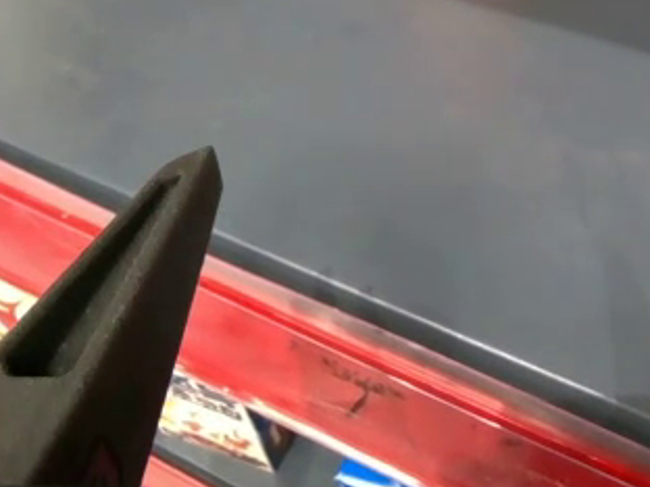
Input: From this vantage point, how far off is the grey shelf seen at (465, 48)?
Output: The depth is 0.261m.
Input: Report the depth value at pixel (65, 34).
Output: It's about 0.296m away.
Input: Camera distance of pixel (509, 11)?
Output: That's 0.272m.
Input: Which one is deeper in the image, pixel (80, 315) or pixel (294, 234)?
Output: It's pixel (294, 234).
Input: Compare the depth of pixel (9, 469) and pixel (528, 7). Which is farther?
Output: Pixel (528, 7).
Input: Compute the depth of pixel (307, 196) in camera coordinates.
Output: Its depth is about 0.226m.
